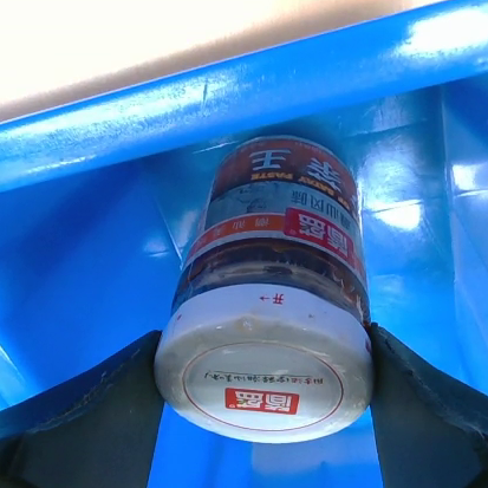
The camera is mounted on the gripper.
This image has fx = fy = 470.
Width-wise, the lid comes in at 55 mm.
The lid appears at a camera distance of 114 mm.
